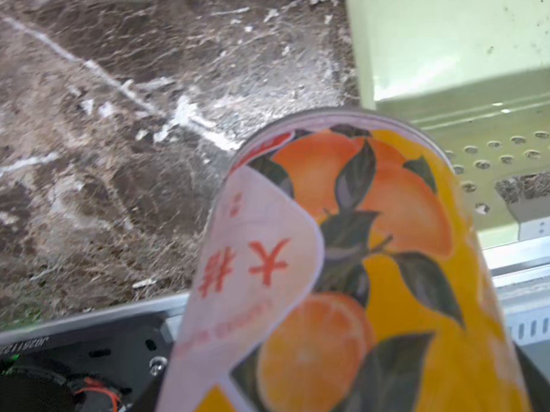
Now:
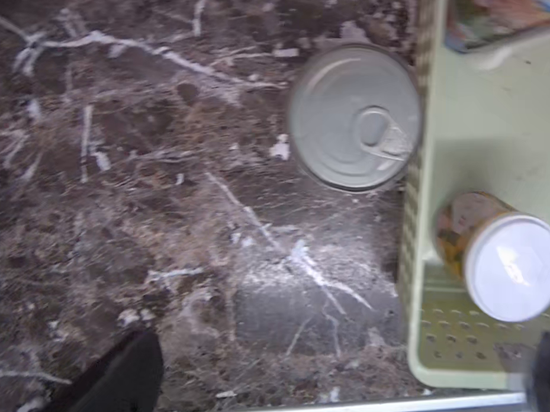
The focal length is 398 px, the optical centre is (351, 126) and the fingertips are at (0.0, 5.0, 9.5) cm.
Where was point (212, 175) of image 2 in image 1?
[17, 21]
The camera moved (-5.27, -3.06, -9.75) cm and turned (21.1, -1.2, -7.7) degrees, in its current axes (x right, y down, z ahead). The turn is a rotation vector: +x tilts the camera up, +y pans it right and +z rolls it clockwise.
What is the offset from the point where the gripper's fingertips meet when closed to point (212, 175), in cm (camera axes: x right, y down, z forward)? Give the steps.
Match in image 1: (17, 21)
Lens distortion: small
Corrected for the turn = (17, 21) rotated by (-21.1, 1.2, 7.7) degrees = (52, 130)
Disparity in x = 52 - 212 = -160 px
Pixels from centre = 52 - 351 = -299 px
Depth = (focal length * move right - pixels from centre * move ahead) / disparity = (398 * (-5.27) - (-299) * (-9.75)) / (-160) = (-2097.46 - 2915.25) / (-160) = -5012.71 / (-160) = 31.3 cm
Right of the camera ~ -10.9 cm
Down from the camera ~ 3.6 cm
From the fingertips = (right, down, depth) - fingertips = (-10.9, 3.6, 31.3) - (0.0, 5.0, 9.5) = (-10.9, -1.4, 21.8) cm
Between the fingers? no
